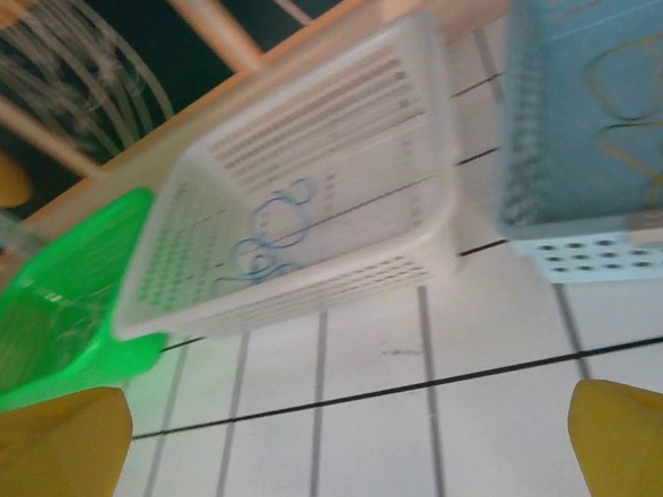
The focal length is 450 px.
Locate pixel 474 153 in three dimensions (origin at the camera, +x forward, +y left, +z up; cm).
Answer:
(41.1, -13.3, 8.9)

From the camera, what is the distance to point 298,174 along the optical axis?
1.792 feet

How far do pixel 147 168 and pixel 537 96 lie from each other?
576 mm

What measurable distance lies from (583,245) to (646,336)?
0.218ft

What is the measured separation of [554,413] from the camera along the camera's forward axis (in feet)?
0.866

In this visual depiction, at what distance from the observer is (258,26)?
0.521 meters

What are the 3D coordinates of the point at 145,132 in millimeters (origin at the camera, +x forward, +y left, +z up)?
(657, 275, 171)

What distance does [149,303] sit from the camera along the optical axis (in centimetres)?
44.9

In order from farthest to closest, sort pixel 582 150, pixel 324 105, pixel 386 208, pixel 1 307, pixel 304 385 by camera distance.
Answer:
1. pixel 1 307
2. pixel 324 105
3. pixel 386 208
4. pixel 304 385
5. pixel 582 150

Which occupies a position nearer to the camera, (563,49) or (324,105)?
(563,49)

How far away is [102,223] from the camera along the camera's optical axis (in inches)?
25.45

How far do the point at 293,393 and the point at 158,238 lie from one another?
22.9 cm

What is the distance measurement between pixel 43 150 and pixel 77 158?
5.0cm

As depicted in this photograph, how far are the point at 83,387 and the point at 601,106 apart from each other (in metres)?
0.616

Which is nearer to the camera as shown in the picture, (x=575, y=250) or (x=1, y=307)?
(x=575, y=250)

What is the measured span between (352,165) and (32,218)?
672 mm

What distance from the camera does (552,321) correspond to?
0.292 metres

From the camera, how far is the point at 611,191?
306mm

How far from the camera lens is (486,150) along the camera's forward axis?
40.3 centimetres

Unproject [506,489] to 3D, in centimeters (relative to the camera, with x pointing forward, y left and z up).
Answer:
(25.9, -10.2, -14.1)

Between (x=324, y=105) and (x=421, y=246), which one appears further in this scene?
(x=324, y=105)

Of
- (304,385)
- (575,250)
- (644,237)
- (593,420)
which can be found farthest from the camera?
(304,385)

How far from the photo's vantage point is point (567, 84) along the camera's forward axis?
37.8 cm
